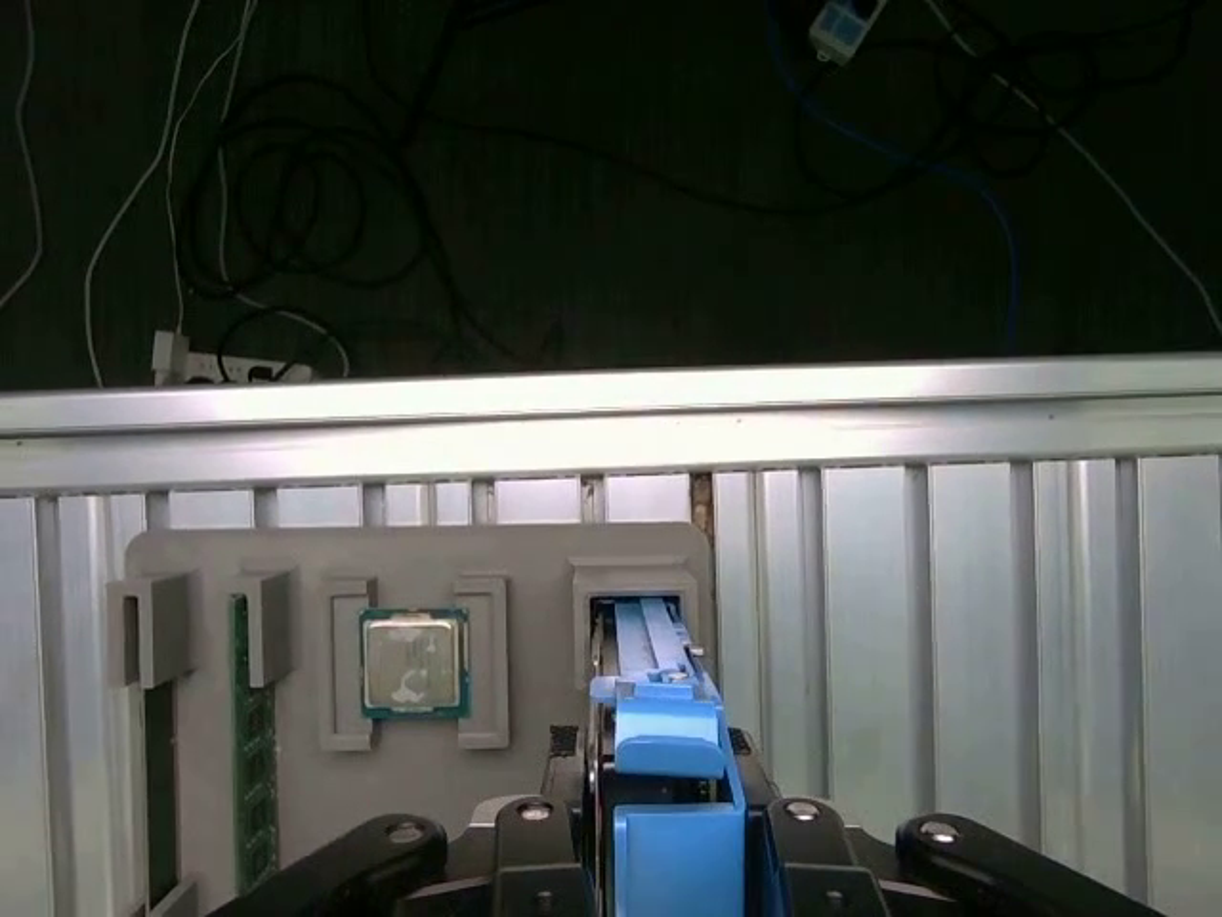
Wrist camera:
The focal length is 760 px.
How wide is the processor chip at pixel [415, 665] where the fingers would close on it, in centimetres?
3.6 centimetres
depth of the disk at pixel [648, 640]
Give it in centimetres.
19.0 centimetres
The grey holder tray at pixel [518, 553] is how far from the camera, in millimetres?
268 millimetres
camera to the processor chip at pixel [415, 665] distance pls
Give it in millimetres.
255 millimetres
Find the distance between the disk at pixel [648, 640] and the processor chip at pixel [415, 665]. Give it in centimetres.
10.3 centimetres
